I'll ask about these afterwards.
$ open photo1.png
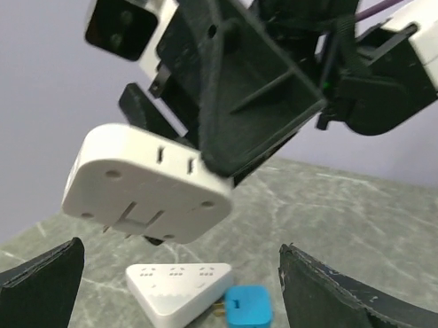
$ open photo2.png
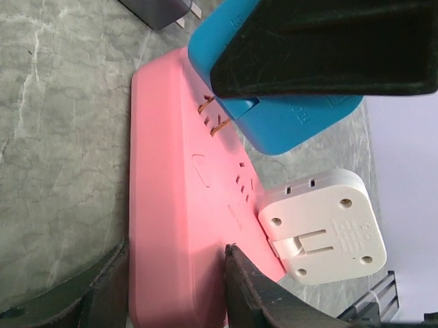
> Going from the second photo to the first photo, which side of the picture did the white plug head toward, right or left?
left
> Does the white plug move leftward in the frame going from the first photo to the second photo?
no
